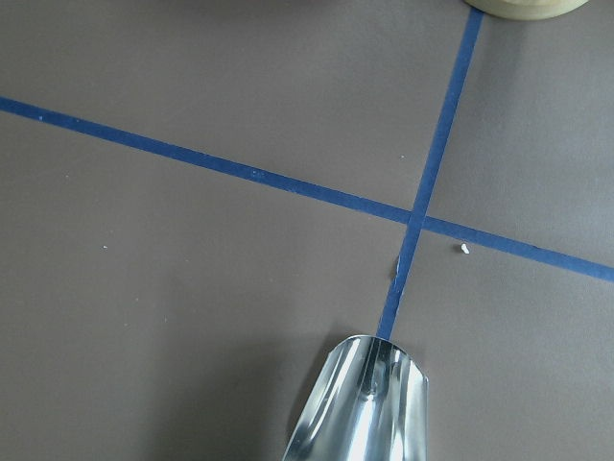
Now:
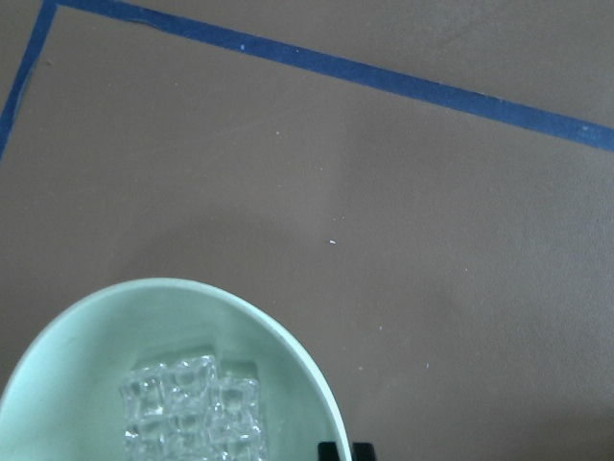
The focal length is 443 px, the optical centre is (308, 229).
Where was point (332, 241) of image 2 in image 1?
[105, 246]
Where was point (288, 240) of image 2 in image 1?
[77, 247]
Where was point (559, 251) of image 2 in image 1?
[240, 247]
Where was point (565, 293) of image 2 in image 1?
[243, 272]
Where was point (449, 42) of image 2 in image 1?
[174, 116]
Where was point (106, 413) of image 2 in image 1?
out of view
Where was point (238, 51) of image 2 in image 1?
[38, 120]
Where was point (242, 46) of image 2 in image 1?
[40, 117]
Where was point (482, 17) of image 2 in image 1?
[194, 100]
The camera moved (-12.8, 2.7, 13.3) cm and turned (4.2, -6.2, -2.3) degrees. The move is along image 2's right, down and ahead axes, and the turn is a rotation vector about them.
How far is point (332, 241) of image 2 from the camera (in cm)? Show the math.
Match in image 1: (105, 246)
Lens distortion: small
With the camera's turn undone = (105, 246) rotated by (-4.2, 6.2, 2.3) degrees = (159, 270)
Parallax in x = 159 - 332 = -173 px
Pixels from centre = 159 - 308 = -149 px
Depth = (focal length * move right - pixels from centre * move ahead) / parallax = (443 * (-12.8) - (-149) * 13.3) / (-173) = (-5670.4 - (-1981.7)) / (-173) = -3688.7 / (-173) = 21.3 cm
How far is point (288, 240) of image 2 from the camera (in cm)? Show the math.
Match in image 1: (77, 247)
Lens distortion: small
With the camera's turn undone = (77, 247) rotated by (-4.2, 6.2, 2.3) degrees = (133, 270)
Parallax in x = 133 - 288 = -155 px
Pixels from centre = 133 - 308 = -175 px
Depth = (focal length * move right - pixels from centre * move ahead) / parallax = (443 * (-12.8) - (-175) * 13.3) / (-155) = (-5670.4 - (-2327.5)) / (-155) = -3342.9 / (-155) = 21.6 cm
